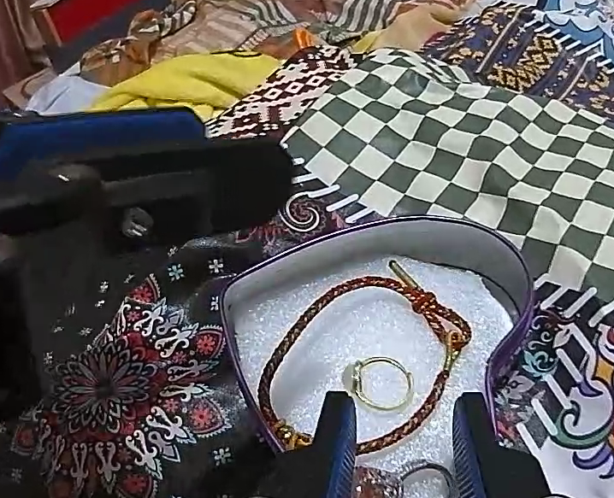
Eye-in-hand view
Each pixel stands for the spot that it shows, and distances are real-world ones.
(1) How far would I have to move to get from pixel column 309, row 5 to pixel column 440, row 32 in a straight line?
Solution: 0.423 m
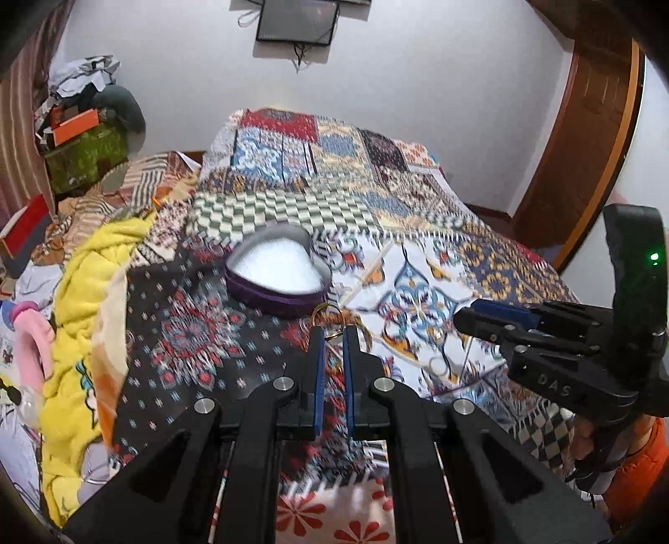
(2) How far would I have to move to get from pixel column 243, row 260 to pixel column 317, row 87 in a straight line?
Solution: 1.396 m
